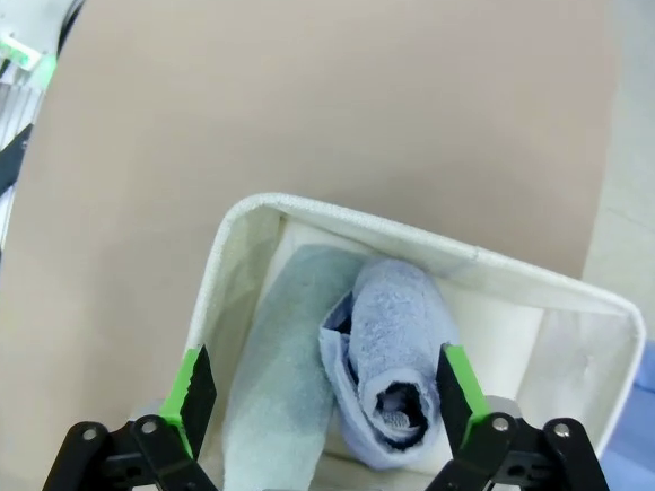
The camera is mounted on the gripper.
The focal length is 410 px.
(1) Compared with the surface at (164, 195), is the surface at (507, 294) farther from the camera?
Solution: no
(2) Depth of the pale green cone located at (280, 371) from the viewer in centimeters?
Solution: 24.8
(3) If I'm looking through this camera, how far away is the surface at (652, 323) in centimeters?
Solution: 120.3
